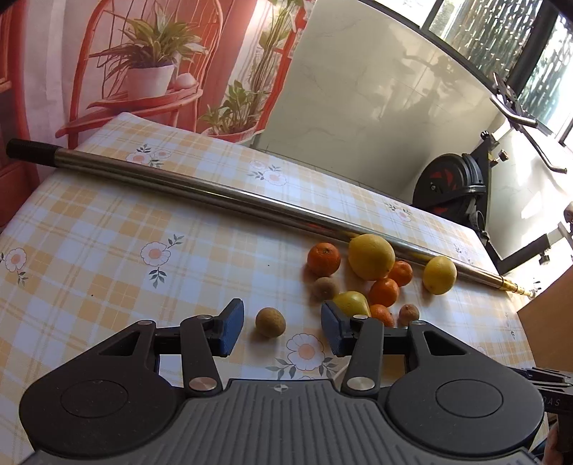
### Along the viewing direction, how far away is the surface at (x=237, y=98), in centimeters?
86.7 cm

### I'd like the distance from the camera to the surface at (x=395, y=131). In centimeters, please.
132.9 cm

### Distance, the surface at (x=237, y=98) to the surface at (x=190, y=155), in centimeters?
61.9 cm

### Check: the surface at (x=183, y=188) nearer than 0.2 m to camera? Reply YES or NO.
NO

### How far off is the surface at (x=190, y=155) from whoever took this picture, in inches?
15.2 in

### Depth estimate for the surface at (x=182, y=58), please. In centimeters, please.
53.1 cm

